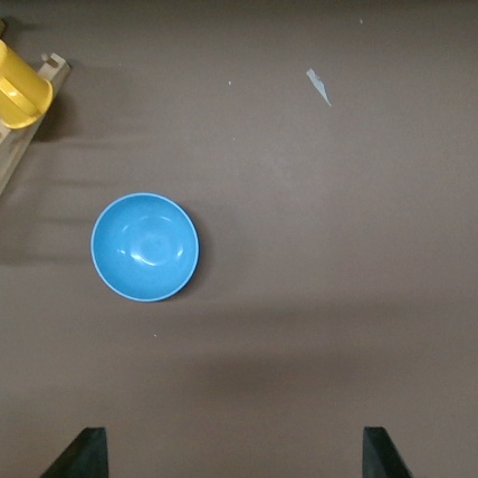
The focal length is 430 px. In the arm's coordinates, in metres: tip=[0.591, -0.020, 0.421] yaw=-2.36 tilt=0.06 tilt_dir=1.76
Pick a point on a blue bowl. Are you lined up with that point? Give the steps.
Blue bowl: pixel (144, 237)
Where the gripper would land: (267, 274)
Gap right in the picture ≈ -0.161 m
Gap up in the picture ≈ 0.054 m
Picture right, in the arm's axes = (cos(yaw), sin(yaw)) = (cos(-2.36), sin(-2.36)) = (-0.710, -0.704)
Picture up, in the arm's axes = (-sin(yaw), cos(yaw)) = (0.704, -0.710)
Move = gap right · picture right + gap up · picture up = -0.161 · (-0.710, -0.704) + 0.054 · (0.704, -0.710) = (0.152, 0.075) m
Target = tip + move = (0.591, -0.020) + (0.152, 0.075) = (0.743, 0.055) m
Distance to move = √(0.152² + 0.075²) = 0.169 m
Lined up (within 0.02 m)? 0.169 ≥ 0.02, so no
